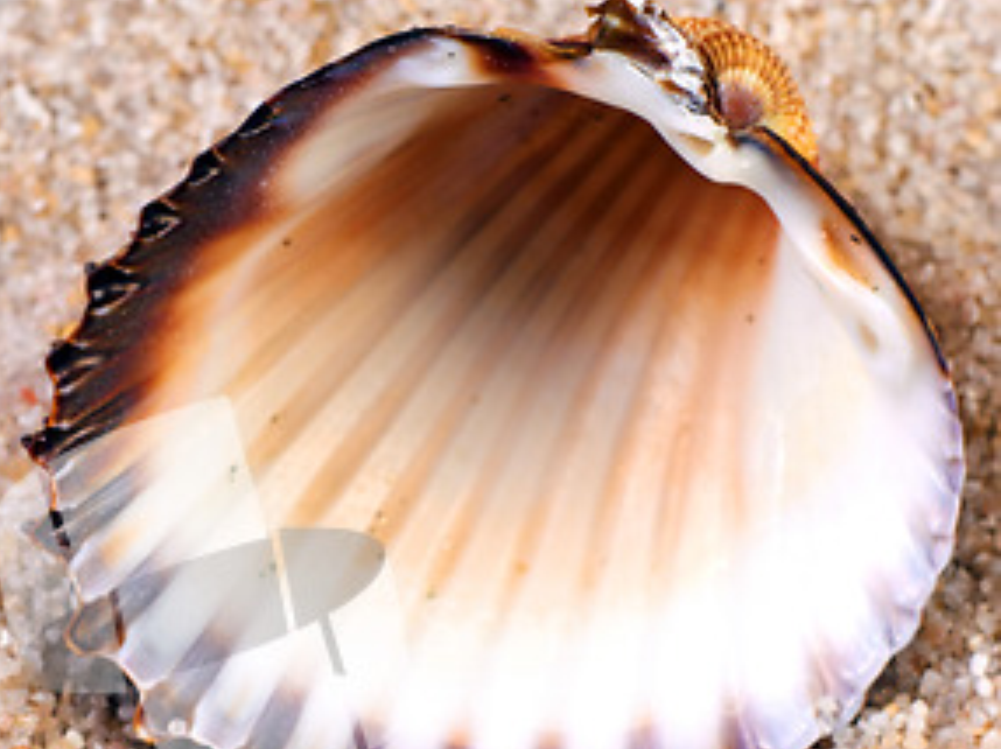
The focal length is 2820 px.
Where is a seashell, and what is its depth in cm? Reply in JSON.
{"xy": [505, 442], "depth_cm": 13.4}
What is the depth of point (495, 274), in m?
0.135
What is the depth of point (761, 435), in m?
0.130
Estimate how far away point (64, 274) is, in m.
0.144
